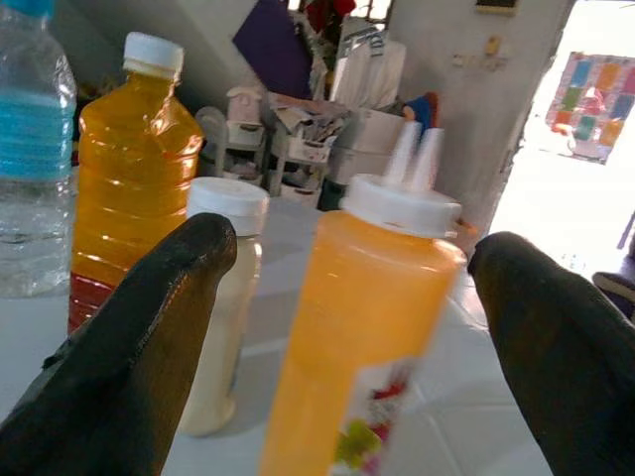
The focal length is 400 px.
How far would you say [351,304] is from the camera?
144 mm

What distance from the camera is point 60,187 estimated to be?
0.967 ft

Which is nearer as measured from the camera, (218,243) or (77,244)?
(218,243)

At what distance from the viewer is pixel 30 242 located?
0.963ft

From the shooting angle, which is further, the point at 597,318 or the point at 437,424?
the point at 437,424

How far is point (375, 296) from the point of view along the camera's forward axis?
0.458ft

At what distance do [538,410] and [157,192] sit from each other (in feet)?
0.666

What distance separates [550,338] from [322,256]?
0.088 m

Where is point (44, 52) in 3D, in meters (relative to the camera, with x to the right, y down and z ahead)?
(-0.180, -0.119, 0.266)

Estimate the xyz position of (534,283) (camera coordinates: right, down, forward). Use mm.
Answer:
(42, 10, 76)

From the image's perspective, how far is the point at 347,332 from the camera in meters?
0.148

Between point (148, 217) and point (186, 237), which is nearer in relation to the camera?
point (186, 237)

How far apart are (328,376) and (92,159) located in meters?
0.164

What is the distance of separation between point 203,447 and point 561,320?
20.5 centimetres

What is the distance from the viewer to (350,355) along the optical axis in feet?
0.492

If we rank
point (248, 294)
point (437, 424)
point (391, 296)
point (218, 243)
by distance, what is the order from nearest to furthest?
point (218, 243) < point (391, 296) < point (248, 294) < point (437, 424)

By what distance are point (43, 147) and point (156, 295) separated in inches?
10.92

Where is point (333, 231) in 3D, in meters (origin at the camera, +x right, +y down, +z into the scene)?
(0.006, 0.000, 0.147)

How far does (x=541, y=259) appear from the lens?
81 mm

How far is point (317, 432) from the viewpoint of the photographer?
0.165m

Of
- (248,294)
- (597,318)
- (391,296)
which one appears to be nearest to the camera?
(597,318)

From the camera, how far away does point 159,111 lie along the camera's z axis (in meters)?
0.212

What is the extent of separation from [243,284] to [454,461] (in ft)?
0.568
